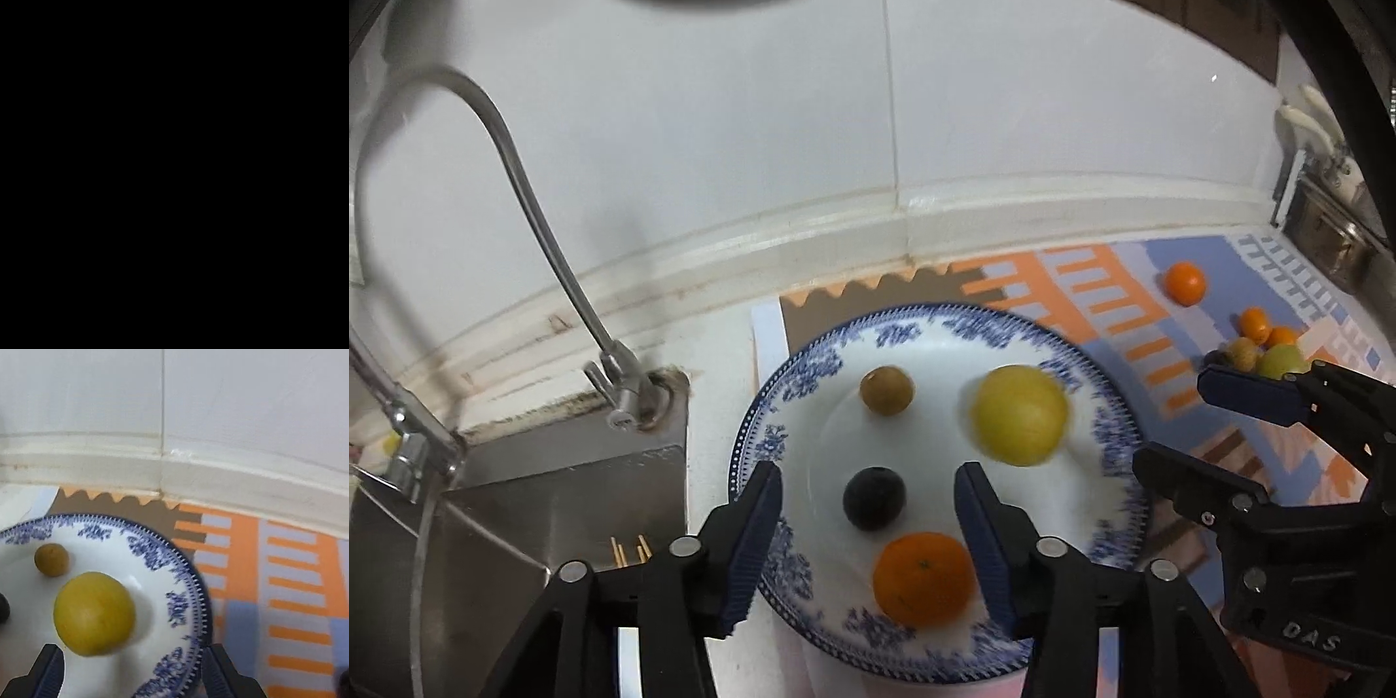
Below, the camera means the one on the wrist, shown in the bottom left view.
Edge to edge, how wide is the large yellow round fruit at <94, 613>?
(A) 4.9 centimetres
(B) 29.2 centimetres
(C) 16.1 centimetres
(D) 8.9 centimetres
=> (A)
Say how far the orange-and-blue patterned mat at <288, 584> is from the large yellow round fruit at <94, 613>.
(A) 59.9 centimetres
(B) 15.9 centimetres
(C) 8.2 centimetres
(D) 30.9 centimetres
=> (B)
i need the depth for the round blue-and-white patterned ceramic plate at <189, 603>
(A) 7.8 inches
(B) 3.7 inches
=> (A)
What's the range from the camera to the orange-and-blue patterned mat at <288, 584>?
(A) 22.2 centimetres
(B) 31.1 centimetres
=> (A)
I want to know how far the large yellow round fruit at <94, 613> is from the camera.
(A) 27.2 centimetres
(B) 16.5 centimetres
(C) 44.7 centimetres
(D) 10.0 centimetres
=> (B)
